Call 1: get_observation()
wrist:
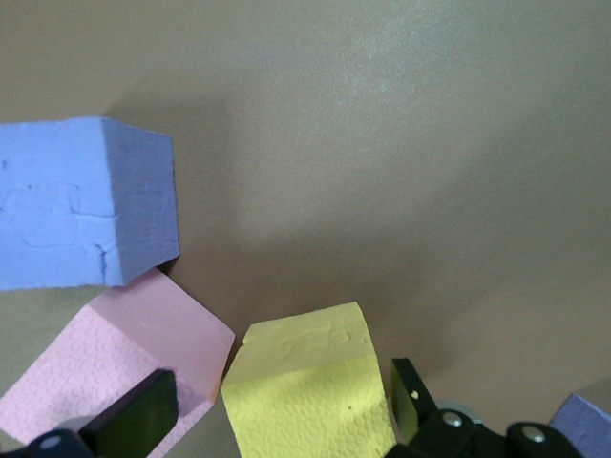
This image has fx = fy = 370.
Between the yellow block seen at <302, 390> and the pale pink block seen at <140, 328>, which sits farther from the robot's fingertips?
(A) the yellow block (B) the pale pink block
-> (B)
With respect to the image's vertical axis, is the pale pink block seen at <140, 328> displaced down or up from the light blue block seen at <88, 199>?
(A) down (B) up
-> (A)
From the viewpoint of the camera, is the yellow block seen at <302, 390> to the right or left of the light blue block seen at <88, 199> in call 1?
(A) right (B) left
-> (A)
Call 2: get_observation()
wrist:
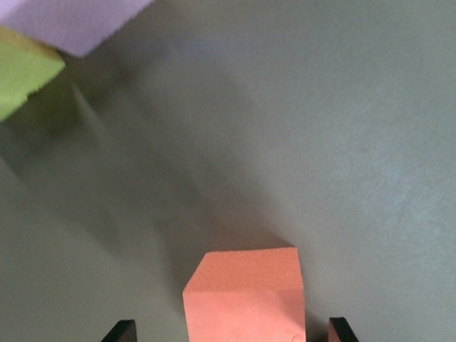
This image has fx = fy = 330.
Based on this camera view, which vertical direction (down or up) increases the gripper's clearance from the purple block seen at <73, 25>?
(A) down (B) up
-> (A)
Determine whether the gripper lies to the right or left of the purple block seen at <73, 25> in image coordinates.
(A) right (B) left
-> (A)
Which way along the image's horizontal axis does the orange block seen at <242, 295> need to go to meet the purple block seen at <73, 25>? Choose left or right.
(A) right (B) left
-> (B)
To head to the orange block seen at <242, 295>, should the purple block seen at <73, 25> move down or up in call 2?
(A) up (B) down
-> (B)
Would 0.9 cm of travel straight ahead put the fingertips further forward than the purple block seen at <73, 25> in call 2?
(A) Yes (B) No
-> (B)
